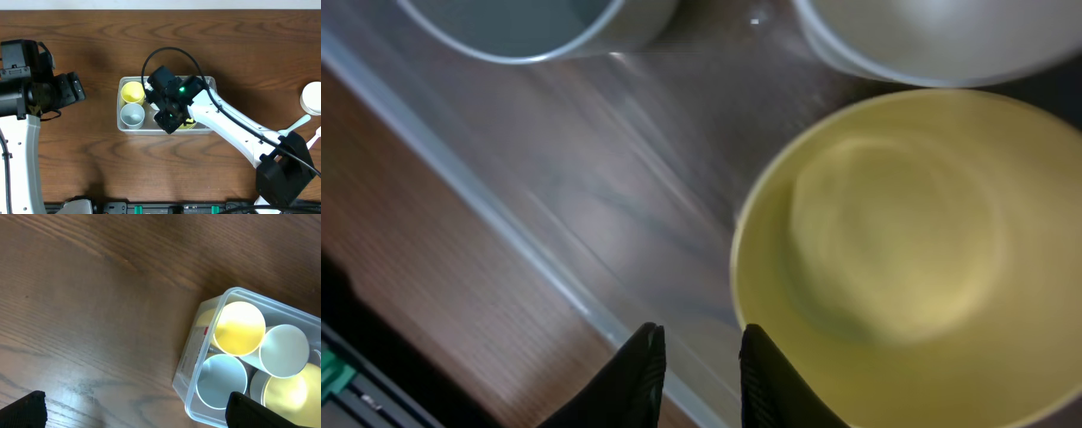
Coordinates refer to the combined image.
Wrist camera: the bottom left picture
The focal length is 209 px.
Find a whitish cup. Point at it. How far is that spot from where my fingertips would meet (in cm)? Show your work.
Where the fingertips would meet: at (131, 402), depth ≈ 9.5 cm
Whitish cup: at (284, 349), depth ≈ 29.6 cm
Ahead = object depth − fingertip depth = 29.6 − 9.5 = 20.1 cm
Right of the fingertips ≈ 21.7 cm
Down from the fingertips ≈ -0.4 cm
Distance = √(ahead² + right² + down²) = √(20.1² + 21.7² + (-0.4)²) = 29.6 cm
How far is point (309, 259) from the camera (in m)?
0.40
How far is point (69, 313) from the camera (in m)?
0.34
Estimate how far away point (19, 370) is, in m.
0.33
